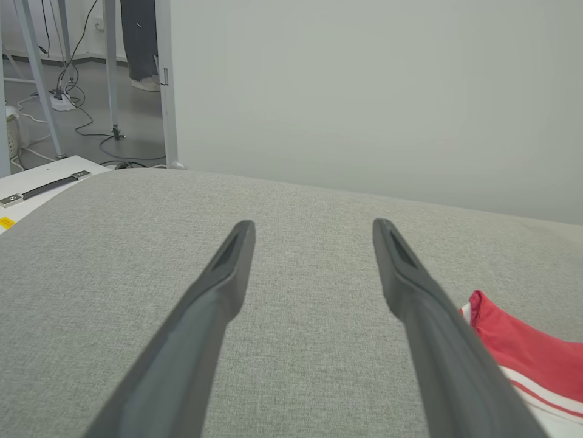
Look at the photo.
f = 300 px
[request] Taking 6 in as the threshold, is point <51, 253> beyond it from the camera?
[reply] yep
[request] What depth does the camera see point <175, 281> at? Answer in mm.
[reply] around 254 mm
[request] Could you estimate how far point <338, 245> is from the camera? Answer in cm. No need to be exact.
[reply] around 32 cm
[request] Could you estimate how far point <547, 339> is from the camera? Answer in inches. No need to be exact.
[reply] around 9 in
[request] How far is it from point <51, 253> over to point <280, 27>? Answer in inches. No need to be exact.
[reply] around 19 in
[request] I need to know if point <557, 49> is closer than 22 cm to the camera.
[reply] nope
